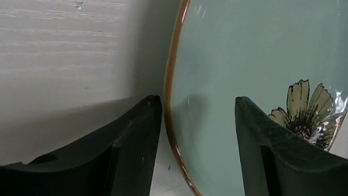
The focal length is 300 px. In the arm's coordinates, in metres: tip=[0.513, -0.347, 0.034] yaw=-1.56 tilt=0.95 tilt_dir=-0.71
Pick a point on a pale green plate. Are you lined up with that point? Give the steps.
Pale green plate: at (275, 33)
Going straight down, the gripper lands at: (193, 100)
Error right in the picture ≈ 0.063 m
Error up in the picture ≈ 0.027 m
Picture right, in the arm's axes = (cos(yaw), sin(yaw)) = (cos(-1.56), sin(-1.56)) = (0.011, -1.000)
Picture up, in the arm's axes = (-sin(yaw), cos(yaw)) = (1.000, 0.011)
Move = error right × picture right + error up × picture up = 0.063 × (0.011, -1.000) + 0.027 × (1.000, 0.011) = (0.028, -0.063) m
New position = tip + move = (0.513, -0.347) + (0.028, -0.063) = (0.541, -0.410) m
Length of the move = √(0.028² + (-0.063)²) = 0.069 m
Lined up (within 0.02 m)? 0.069 ≥ 0.02, so no
